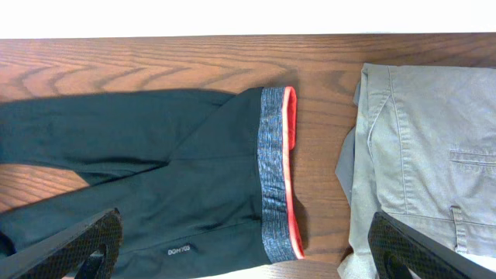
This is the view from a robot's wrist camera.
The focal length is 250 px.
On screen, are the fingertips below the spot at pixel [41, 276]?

No

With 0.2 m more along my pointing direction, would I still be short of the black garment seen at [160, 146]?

Yes

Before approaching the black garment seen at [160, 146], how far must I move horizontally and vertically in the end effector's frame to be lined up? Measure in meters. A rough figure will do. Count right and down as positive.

[-0.15, 0.12]

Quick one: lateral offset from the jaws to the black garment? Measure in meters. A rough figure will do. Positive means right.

-0.15

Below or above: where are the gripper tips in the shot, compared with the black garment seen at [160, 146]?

Below

